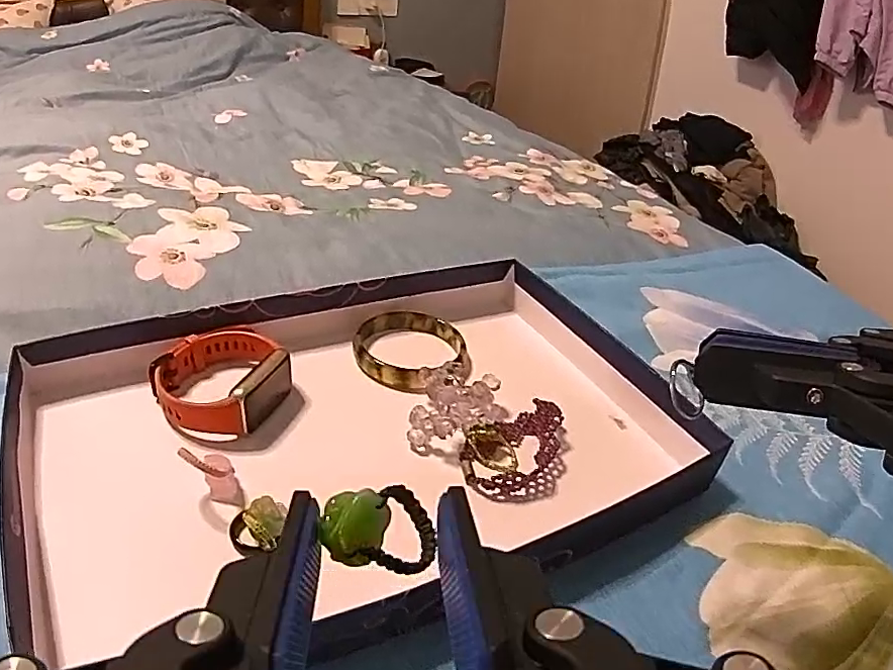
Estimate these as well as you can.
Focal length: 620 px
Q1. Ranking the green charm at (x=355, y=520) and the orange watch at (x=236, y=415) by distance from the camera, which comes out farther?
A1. My answer is the orange watch.

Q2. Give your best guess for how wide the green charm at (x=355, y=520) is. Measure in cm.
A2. Probably around 1.3cm.

